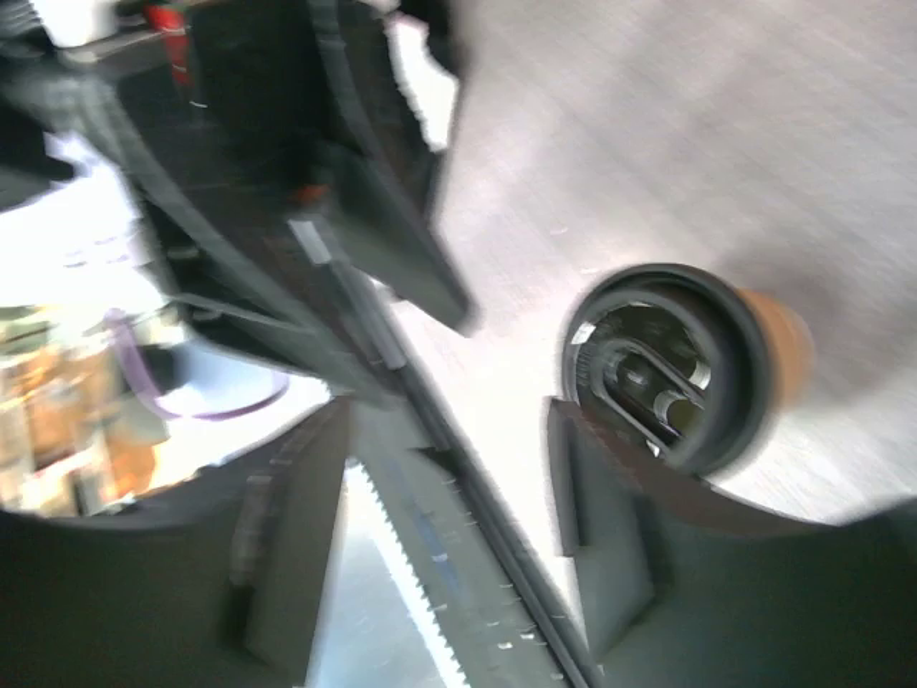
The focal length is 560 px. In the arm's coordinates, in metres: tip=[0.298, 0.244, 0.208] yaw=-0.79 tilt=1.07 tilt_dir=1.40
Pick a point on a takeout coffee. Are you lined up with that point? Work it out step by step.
Takeout coffee: pixel (674, 367)
Where the gripper would land if lowered vertically: (632, 377)
Error right in the picture ≈ 0.018 m
Error up in the picture ≈ 0.006 m
Picture right, in the arm's axes = (cos(yaw), sin(yaw)) = (cos(-0.79), sin(-0.79)) = (0.704, -0.710)
Picture up, in the arm's axes = (-sin(yaw), cos(yaw)) = (0.710, 0.704)
Move = error right × picture right + error up × picture up = 0.018 × (0.704, -0.710) + 0.006 × (0.710, 0.704) = (0.017, -0.009) m
New position = tip + move = (0.298, 0.244) + (0.017, -0.009) = (0.315, 0.235) m
Distance to move = √(0.017² + (-0.009)²) = 0.019 m
Lined up (within 0.02 m)? 0.019 < 0.02, so yes
